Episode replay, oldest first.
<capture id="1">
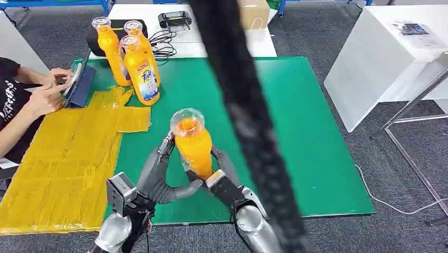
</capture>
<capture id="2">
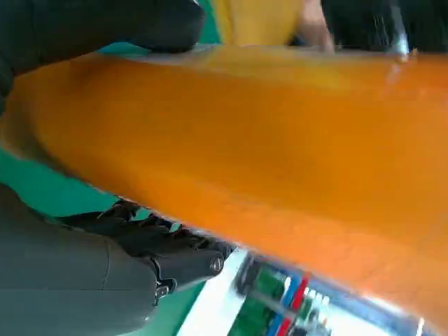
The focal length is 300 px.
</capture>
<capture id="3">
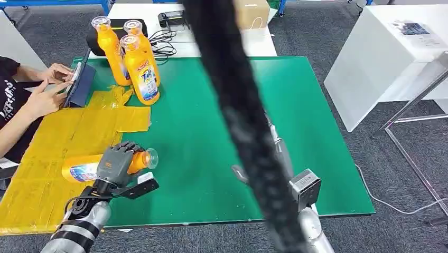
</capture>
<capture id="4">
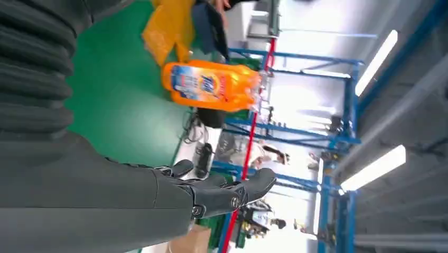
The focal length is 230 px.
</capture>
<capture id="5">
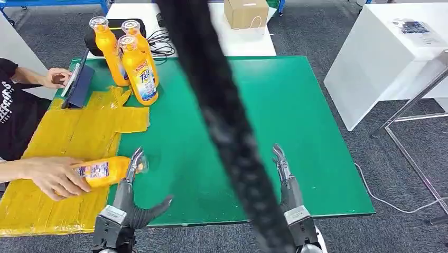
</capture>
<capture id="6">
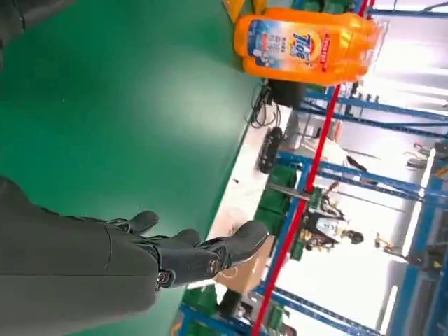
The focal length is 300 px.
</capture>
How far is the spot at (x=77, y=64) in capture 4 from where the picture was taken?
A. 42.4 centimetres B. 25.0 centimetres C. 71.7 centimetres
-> A
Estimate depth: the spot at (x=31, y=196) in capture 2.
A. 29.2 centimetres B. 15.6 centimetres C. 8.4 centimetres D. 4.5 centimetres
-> A
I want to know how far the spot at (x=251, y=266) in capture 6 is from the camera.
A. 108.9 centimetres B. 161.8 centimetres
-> A
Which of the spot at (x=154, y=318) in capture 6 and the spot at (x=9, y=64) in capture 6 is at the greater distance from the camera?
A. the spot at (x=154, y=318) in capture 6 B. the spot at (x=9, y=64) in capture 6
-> A
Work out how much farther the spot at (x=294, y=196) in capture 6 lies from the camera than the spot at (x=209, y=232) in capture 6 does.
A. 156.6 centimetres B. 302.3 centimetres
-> A
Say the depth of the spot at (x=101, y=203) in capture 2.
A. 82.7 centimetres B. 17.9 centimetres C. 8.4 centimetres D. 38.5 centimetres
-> D
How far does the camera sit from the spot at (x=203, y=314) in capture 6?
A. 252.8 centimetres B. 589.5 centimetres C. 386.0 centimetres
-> A
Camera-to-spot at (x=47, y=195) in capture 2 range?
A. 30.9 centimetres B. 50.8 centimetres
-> A
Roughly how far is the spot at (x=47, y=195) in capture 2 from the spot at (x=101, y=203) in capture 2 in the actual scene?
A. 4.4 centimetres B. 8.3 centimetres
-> B
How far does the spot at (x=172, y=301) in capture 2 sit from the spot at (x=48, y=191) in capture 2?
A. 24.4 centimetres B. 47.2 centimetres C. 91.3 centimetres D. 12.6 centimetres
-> B
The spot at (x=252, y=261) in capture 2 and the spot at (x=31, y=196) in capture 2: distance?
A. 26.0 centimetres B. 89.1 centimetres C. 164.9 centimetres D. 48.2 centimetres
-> B
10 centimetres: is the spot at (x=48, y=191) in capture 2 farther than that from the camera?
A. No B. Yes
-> B
